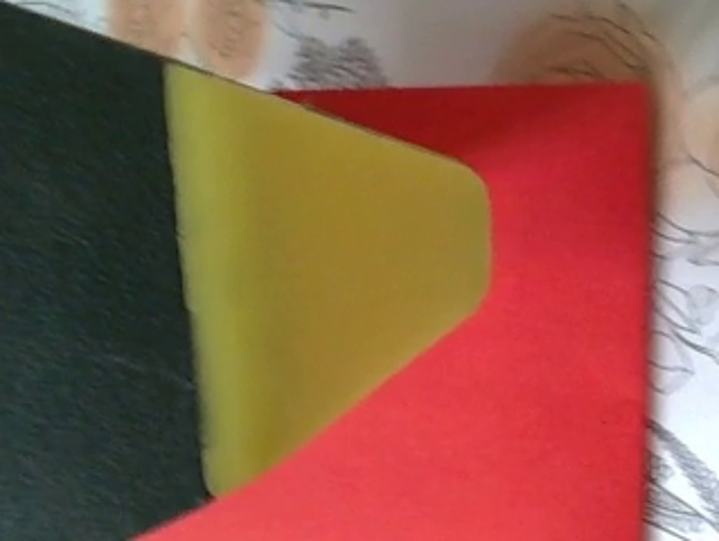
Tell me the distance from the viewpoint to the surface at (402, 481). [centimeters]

~14.6 cm

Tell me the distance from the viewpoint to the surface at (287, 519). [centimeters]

~15.3 cm

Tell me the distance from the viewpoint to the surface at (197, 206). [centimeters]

~7.2 cm

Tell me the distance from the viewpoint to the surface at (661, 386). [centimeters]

~14.0 cm

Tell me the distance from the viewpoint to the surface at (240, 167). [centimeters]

~7.3 cm

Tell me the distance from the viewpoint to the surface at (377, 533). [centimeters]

~14.8 cm

